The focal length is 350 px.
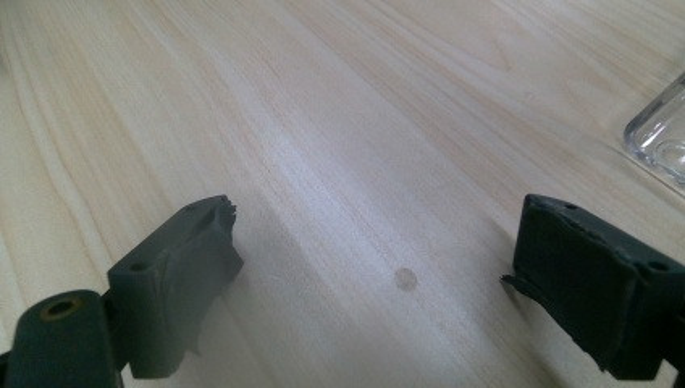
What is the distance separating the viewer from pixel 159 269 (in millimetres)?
62

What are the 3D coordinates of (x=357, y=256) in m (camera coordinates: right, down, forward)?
(0.005, 0.018, 0.102)

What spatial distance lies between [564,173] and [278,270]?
3.80 inches

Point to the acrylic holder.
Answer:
(658, 134)

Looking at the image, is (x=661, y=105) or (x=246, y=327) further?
(x=661, y=105)

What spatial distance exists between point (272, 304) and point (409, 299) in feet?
0.124

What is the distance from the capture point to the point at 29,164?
12.0cm

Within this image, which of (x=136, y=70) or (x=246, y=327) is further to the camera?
(x=136, y=70)

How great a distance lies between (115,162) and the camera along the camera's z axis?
12.0cm

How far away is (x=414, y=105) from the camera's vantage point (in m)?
0.129

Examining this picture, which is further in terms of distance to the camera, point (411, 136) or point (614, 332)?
point (411, 136)

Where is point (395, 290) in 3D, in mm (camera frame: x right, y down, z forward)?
(15, 27, 98)

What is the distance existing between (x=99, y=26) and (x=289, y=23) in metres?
0.084

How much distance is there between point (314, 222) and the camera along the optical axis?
10.8cm

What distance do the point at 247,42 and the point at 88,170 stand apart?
7.7 centimetres

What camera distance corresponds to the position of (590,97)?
12.9 cm

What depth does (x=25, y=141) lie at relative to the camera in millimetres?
124

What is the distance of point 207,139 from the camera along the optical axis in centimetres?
12.3
